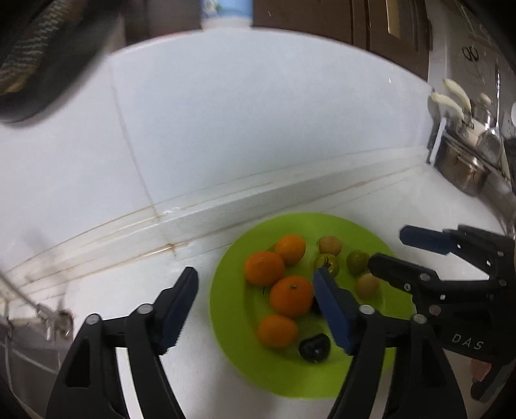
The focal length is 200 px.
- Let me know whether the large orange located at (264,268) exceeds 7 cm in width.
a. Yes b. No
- b
